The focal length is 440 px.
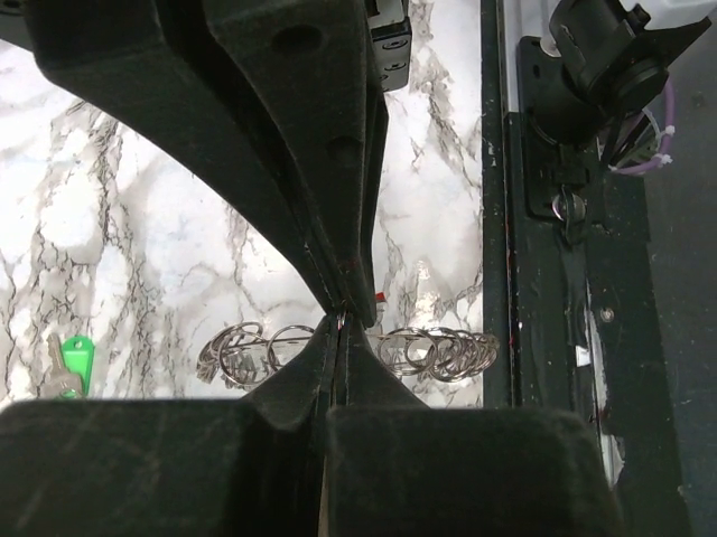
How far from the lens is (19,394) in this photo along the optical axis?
30.1cm

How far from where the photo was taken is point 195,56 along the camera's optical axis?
6.8cm

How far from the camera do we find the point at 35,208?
34.1 cm

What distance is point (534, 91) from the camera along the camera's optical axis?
41.7cm

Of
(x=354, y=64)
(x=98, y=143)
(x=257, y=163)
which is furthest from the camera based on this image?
(x=98, y=143)

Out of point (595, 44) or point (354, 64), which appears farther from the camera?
point (595, 44)

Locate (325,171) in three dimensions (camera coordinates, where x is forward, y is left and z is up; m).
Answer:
(0.098, 0.008, 0.023)

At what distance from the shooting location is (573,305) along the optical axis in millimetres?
363

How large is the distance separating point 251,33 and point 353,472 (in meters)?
0.059

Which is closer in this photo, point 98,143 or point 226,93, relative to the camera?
point 226,93

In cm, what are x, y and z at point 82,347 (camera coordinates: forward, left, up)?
(31.3, 20.1, -5.3)

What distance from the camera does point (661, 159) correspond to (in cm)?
40.6

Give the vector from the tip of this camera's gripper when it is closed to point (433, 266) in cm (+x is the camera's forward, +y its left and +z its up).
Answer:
(21.2, -6.5, 2.4)

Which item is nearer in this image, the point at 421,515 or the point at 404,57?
the point at 421,515

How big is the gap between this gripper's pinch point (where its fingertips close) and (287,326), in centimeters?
19.1

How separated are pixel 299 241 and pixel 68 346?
0.280m

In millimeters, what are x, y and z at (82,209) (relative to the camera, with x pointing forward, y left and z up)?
(345, 222, 51)

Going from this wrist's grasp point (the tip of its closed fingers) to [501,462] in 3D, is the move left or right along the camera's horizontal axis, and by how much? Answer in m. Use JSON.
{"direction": "right", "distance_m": 0.016}

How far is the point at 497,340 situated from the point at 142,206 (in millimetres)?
302

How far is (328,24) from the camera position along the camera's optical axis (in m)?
0.062

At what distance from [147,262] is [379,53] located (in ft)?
0.934

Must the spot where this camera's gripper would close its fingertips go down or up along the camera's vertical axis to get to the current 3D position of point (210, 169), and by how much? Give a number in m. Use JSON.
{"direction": "up", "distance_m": 0.041}

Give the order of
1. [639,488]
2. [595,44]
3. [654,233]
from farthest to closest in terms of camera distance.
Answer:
[654,233], [639,488], [595,44]

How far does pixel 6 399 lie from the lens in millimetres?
299

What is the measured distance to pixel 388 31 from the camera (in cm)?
10.5

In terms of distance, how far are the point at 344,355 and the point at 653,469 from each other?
0.339m

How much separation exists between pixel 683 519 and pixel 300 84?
407mm
